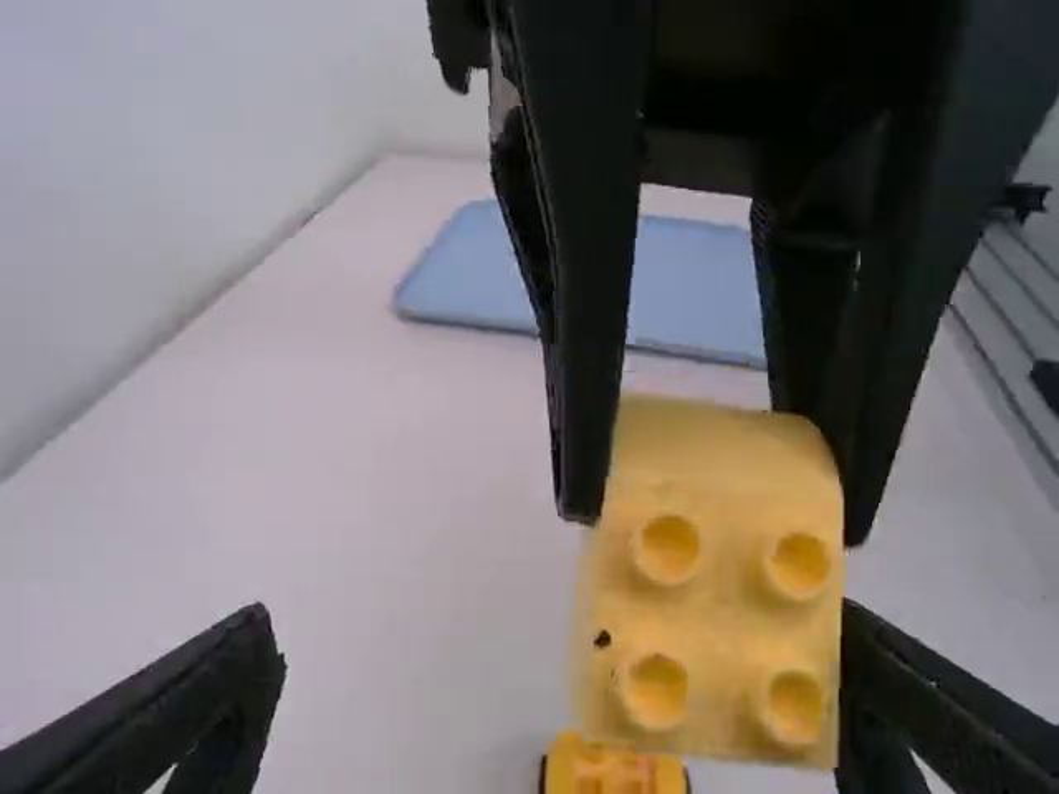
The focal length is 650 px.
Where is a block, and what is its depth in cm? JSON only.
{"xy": [707, 604], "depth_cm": 7.7}
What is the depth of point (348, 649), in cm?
32.5
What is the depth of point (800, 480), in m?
0.081
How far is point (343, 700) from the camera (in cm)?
30.5
